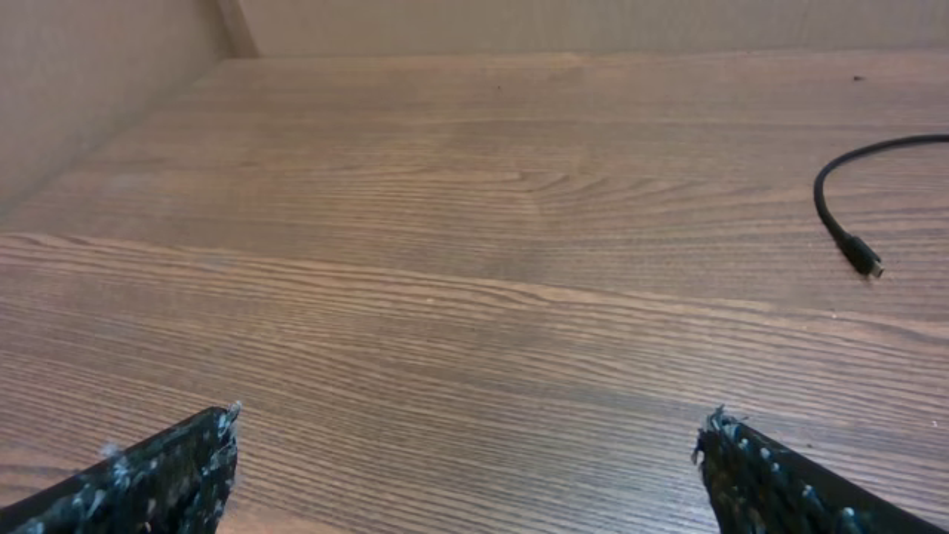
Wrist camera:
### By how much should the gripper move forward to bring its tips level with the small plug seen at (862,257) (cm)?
19

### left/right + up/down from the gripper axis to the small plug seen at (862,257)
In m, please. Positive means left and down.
-0.23, 0.05

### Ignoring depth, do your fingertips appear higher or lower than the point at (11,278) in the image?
lower

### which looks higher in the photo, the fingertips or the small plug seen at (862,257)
the small plug seen at (862,257)

